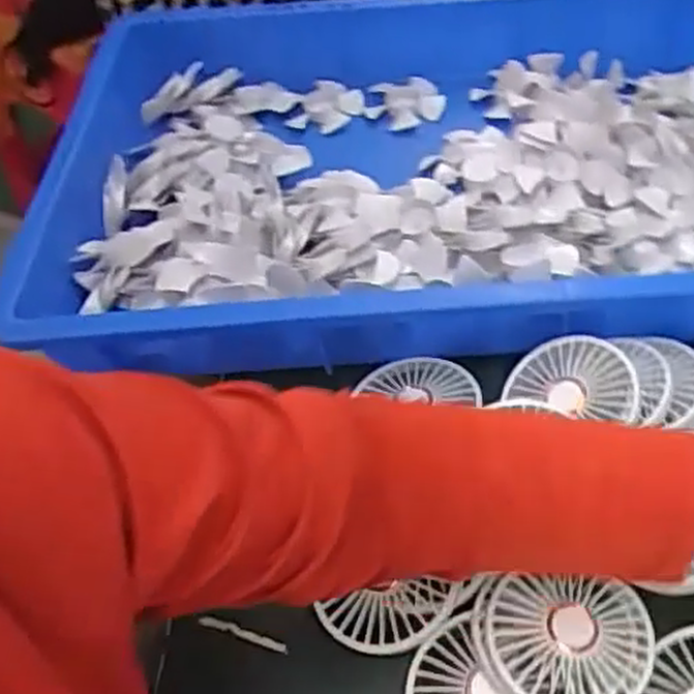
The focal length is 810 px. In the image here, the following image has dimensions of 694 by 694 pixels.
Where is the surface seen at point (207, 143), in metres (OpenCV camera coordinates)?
(-0.115, -0.175, 0.723)

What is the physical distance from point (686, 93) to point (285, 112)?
357mm

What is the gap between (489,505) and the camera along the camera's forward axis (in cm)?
35.4

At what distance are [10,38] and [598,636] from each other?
1.30m

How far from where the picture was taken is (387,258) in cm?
57.3

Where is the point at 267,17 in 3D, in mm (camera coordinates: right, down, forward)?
(-67, -295, 745)

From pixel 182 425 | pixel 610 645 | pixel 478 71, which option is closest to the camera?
pixel 182 425

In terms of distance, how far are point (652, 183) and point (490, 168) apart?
4.92 inches

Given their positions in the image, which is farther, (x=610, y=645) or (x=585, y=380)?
(x=585, y=380)

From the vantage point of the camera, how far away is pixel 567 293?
1.592 feet

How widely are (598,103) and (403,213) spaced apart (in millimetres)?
175

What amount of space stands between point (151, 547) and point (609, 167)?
0.45 m

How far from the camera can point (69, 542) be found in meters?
0.27

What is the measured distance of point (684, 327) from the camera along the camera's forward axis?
1.673ft

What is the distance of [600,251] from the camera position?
542 mm

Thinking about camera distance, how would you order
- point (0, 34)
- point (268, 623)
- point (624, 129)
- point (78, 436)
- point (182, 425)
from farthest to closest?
point (0, 34) > point (624, 129) > point (268, 623) > point (182, 425) > point (78, 436)

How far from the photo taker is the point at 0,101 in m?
1.46

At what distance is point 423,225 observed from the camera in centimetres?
59.9

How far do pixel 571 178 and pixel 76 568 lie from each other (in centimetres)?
45.6

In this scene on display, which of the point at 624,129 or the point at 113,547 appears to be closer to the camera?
the point at 113,547

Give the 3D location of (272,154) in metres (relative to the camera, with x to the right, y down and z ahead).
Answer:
(-0.059, -0.163, 0.705)

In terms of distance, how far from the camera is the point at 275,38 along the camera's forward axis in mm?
757
